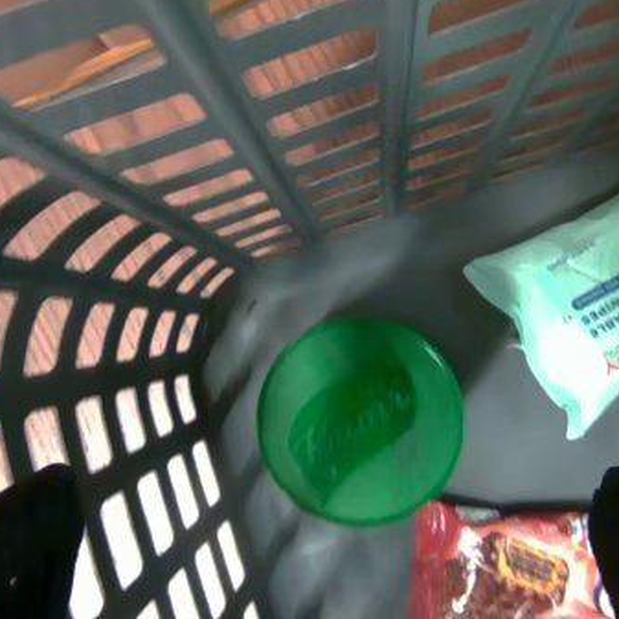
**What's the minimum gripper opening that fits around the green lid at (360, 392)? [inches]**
Roughly 2.5 inches

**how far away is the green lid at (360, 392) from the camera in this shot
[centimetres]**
Roughly 18.4 centimetres

